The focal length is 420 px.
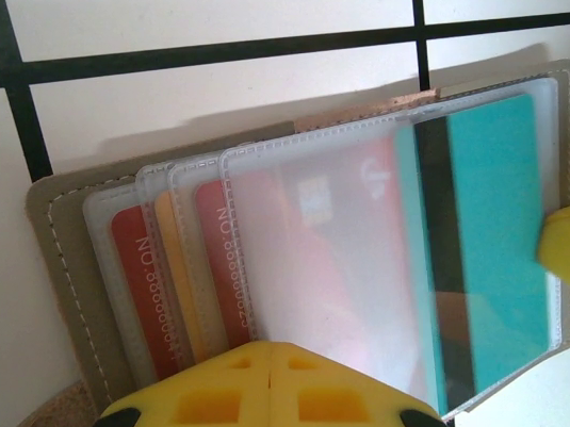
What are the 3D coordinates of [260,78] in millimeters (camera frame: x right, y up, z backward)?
(-6, 31, -95)

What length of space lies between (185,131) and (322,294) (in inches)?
1.84

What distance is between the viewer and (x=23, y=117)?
0.073 metres

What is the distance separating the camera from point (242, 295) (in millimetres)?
88

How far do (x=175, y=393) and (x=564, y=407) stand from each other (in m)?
0.182

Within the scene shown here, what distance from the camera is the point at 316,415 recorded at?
2.90 inches

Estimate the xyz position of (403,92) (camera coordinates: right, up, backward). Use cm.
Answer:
(3.2, 3.3, -11.6)

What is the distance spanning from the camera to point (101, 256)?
3.03 inches

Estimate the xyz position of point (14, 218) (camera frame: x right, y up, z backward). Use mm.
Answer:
(-50, -1, -75)

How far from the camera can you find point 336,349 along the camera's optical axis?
9.9 centimetres

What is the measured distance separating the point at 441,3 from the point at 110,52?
9.1 centimetres

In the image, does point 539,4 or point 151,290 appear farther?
point 539,4

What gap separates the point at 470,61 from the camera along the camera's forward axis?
12.6 centimetres

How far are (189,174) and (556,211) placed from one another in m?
0.124

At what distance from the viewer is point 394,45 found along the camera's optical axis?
112 millimetres

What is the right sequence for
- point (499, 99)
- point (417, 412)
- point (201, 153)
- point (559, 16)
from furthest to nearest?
1. point (559, 16)
2. point (499, 99)
3. point (201, 153)
4. point (417, 412)

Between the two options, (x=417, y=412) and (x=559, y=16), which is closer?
(x=417, y=412)

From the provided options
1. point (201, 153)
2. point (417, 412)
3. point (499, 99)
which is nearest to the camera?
point (417, 412)

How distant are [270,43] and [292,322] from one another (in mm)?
63

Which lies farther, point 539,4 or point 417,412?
point 539,4

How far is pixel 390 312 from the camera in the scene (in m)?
0.107

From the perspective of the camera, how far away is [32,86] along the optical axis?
0.240 feet
